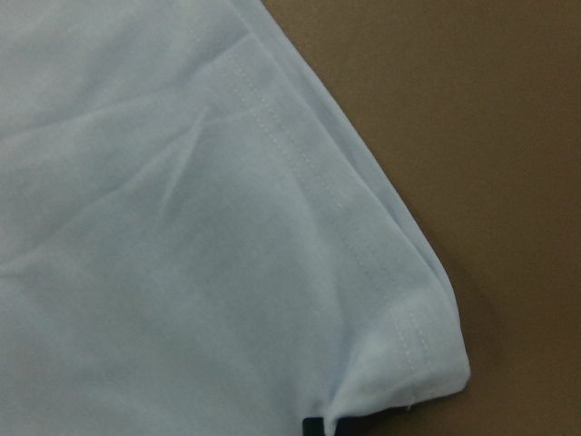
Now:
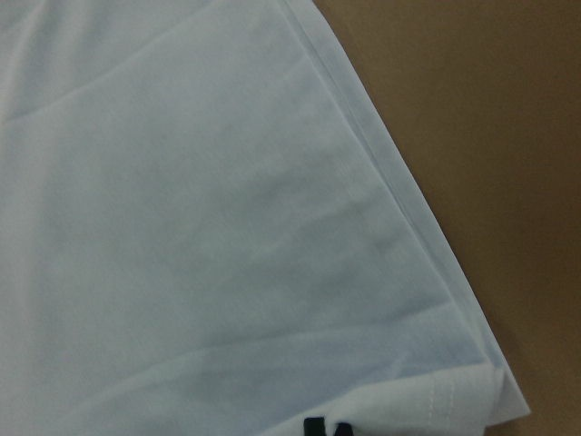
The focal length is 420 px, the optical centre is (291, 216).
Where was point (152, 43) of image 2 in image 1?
out of view
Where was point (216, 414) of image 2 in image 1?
out of view
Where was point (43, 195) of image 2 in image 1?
out of view
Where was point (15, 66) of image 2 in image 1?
out of view
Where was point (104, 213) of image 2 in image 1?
out of view
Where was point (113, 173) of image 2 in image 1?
out of view
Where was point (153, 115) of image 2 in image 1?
out of view
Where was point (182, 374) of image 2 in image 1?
out of view
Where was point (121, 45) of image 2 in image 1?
out of view
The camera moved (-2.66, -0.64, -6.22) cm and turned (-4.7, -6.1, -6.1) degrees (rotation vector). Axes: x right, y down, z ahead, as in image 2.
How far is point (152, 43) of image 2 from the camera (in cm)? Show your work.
In image 1: out of view, so can't triangulate
Estimated depth ≈ 24.9 cm
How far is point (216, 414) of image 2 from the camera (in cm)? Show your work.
In image 1: out of view, so can't triangulate
Estimated depth ≈ 22.9 cm
